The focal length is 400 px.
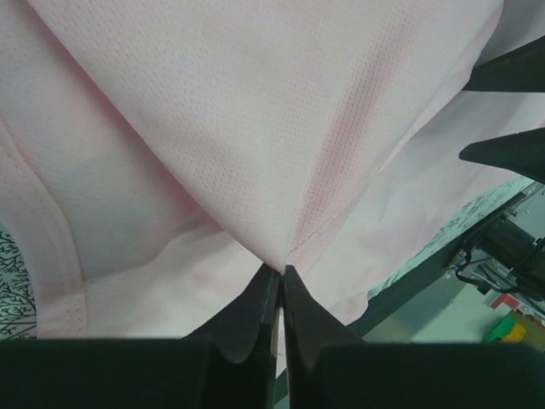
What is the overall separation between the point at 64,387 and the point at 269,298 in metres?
0.076

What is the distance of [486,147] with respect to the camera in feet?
0.653

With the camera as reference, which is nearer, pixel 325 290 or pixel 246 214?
pixel 246 214

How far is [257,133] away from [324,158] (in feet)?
0.104

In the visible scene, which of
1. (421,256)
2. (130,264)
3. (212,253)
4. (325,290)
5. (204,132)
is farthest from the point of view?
(421,256)

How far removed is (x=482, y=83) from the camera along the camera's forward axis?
0.217 m

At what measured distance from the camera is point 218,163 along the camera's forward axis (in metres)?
0.113

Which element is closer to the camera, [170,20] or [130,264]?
[170,20]

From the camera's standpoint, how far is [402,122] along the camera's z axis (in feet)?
0.492

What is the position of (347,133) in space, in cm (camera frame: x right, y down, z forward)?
(2.7, -2.5, 14.0)

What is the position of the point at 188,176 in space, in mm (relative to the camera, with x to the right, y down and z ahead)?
(-23, -8, 111)

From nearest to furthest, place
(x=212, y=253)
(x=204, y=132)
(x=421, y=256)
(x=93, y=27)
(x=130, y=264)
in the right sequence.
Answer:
(x=93, y=27)
(x=204, y=132)
(x=130, y=264)
(x=212, y=253)
(x=421, y=256)

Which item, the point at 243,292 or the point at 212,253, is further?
the point at 212,253

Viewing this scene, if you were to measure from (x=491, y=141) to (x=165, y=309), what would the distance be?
177 mm

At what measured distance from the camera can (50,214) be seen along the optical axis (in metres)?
0.107

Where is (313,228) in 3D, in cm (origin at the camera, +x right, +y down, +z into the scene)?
(1.6, 0.9, 15.0)

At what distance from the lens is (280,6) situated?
0.109 metres

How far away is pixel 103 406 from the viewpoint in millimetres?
30

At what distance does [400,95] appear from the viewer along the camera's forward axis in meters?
0.144

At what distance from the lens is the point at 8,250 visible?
0.356 feet

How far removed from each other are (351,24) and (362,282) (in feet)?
0.760

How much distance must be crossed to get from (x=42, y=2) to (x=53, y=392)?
77 mm

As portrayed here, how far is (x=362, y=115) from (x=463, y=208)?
1.104 ft
